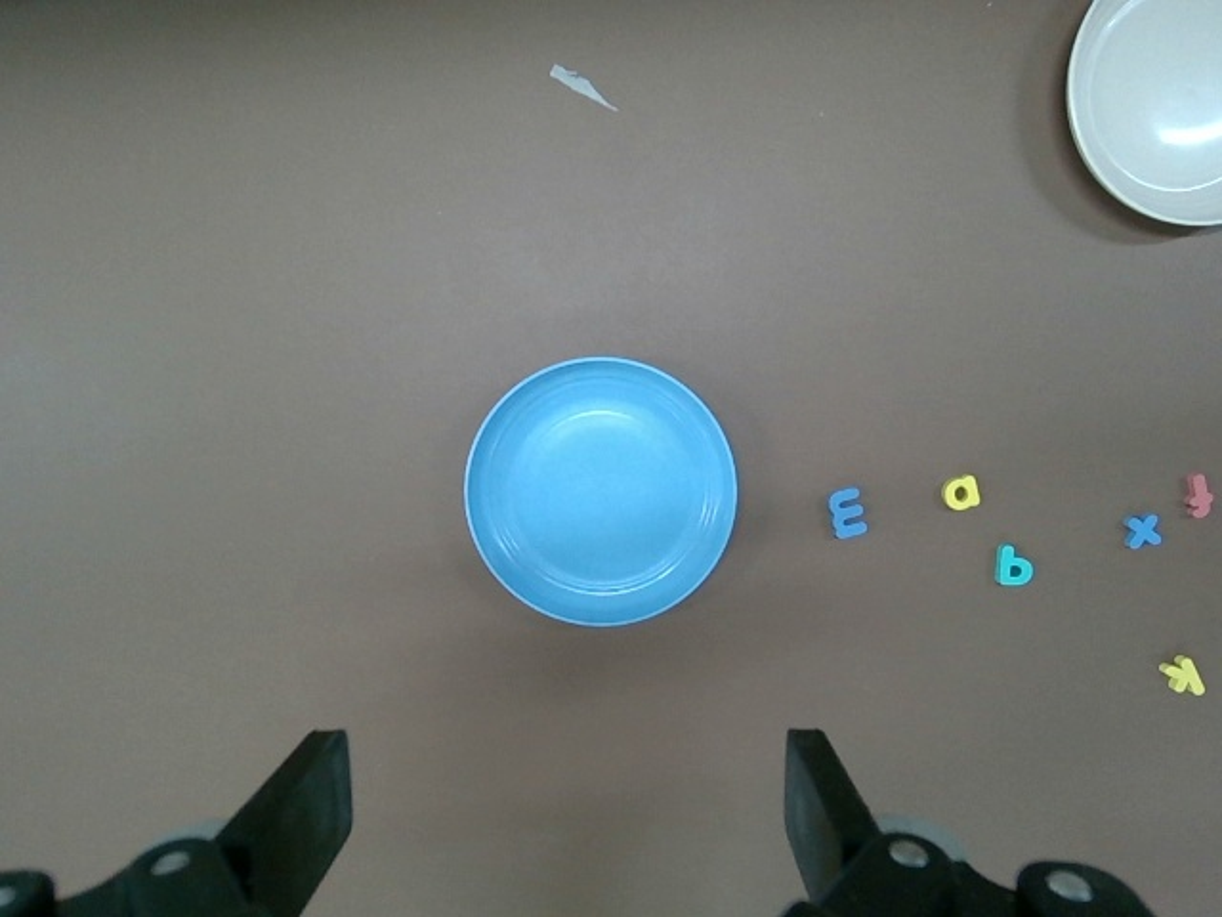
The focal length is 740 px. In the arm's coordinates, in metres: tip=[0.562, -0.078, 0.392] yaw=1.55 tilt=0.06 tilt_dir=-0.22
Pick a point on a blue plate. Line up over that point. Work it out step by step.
Blue plate: pixel (600, 467)
Where the gripper would land: (609, 474)
Gap right in the picture: about -0.006 m
Gap up in the picture: about 0.006 m
Picture right, in the arm's axes = (cos(yaw), sin(yaw)) = (cos(1.55), sin(1.55)) = (0.021, 1.000)
Picture up, in the arm's axes = (-sin(yaw), cos(yaw)) = (-1.000, 0.021)
Move = gap right * picture right + gap up * picture up = -0.006 * (0.021, 1.000) + 0.006 * (-1.000, 0.021) = (-0.006, -0.006) m
New position = tip + move = (0.562, -0.078) + (-0.006, -0.006) = (0.556, -0.084) m
Length of the move = sqrt((-0.006)^2 + (-0.006)^2) = 0.008 m
Lined up before the move (within 0.02 m)? 0.008 < 0.02, so yes
